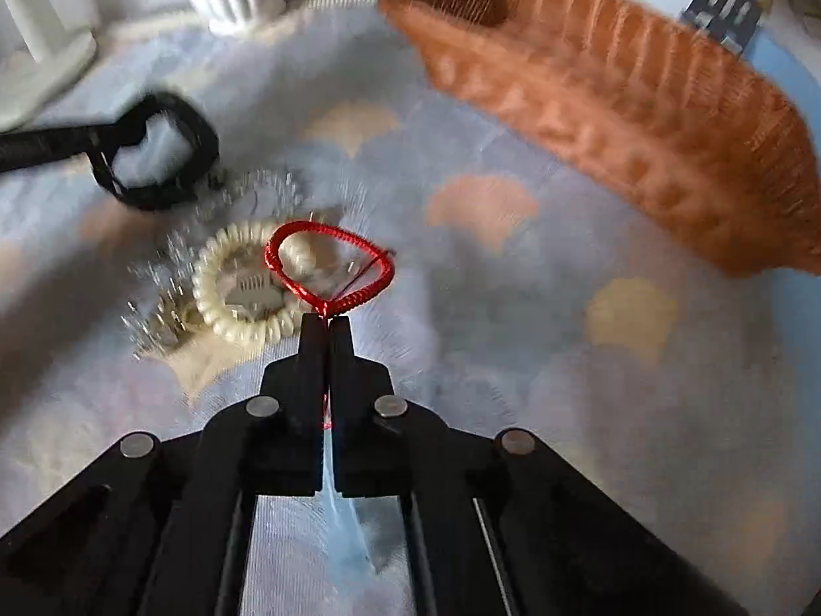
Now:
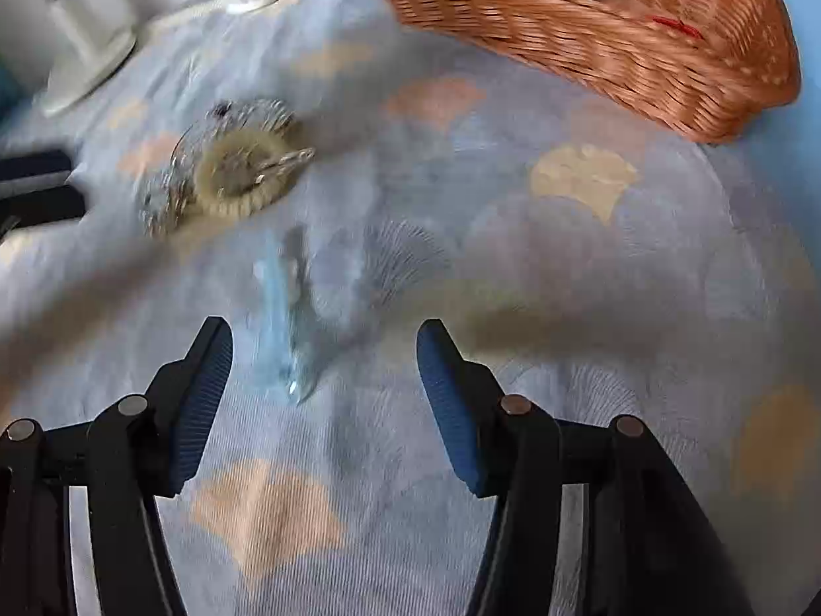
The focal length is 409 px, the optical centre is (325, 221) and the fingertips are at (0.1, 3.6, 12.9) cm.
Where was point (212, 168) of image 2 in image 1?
[216, 270]
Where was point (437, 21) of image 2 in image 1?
[474, 95]
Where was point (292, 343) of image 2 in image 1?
[353, 518]
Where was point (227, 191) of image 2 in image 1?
[245, 311]
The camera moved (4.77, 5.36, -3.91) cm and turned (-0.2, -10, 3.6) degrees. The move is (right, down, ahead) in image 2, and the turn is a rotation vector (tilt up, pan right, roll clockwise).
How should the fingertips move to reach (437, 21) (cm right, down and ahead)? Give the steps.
Match in image 1: (474, 95)
Lens distortion: large, but it mostly cancels out here
With the camera's turn undone = (474, 95) rotated by (0.2, 10, -3.6) degrees = (552, 71)
Disparity in x = 552 - 437 = 115 px
Pixels from centre = 552 - 325 = 227 px
Depth = (focal length * move right - pixels from centre * move ahead) / disparity = (409 * 4.77 - 227 * (-3.91)) / 115 = (1950.93 - (-887.57)) / 115 = 2838.5 / 115 = 24.7 cm
Right of the camera: about 7.6 cm
Down from the camera: about -13.7 cm
Offset = (right, down, depth) - fingertips = (7.6, -13.7, 24.7) - (0.1, 3.6, 12.9) = (7.5, -17.3, 11.8) cm
Would the fingertips close on that exact spot? no
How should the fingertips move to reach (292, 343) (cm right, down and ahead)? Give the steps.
Match in image 1: (353, 518)
Lens distortion: too large to triangulate
Depth by eye: about 14.9 cm
Right of the camera: about -1.3 cm
Down from the camera: about 4.6 cm
Offset = (right, down, depth) - fingertips = (-1.3, 4.6, 14.9) - (0.1, 3.6, 12.9) = (-1.4, 1.0, 2.0) cm
Would the fingertips close on that exact spot? no
